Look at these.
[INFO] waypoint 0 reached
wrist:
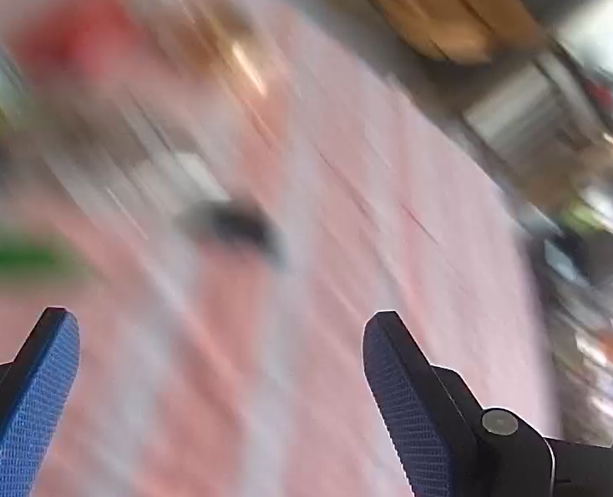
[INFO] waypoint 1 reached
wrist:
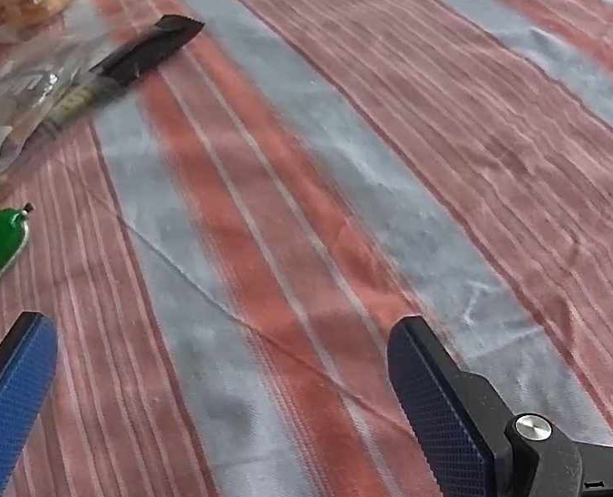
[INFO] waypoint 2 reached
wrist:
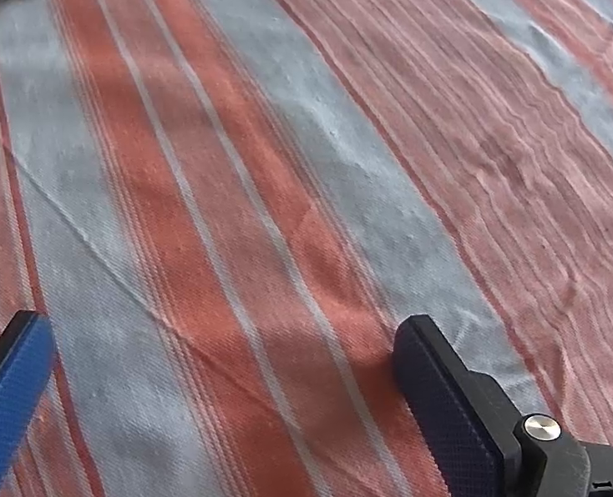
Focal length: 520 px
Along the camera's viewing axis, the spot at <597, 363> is 13.5 centimetres out.
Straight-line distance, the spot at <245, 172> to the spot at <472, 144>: 7.7 centimetres.
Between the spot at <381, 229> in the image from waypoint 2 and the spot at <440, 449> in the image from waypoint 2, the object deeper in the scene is the spot at <381, 229> in the image from waypoint 2.
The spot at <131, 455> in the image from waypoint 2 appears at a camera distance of 10.9 centimetres.
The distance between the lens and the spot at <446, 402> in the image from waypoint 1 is 9.0 centimetres.
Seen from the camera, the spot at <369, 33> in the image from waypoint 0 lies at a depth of 232.6 centimetres.
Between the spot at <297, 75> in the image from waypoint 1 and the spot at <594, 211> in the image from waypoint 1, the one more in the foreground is the spot at <594, 211> in the image from waypoint 1.
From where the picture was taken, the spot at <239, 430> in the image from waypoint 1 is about 14.9 centimetres away.
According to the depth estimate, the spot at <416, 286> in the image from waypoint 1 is 16.5 centimetres from the camera.
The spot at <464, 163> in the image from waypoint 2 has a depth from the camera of 16.1 centimetres.
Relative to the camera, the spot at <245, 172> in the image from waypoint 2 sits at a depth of 14.8 centimetres.
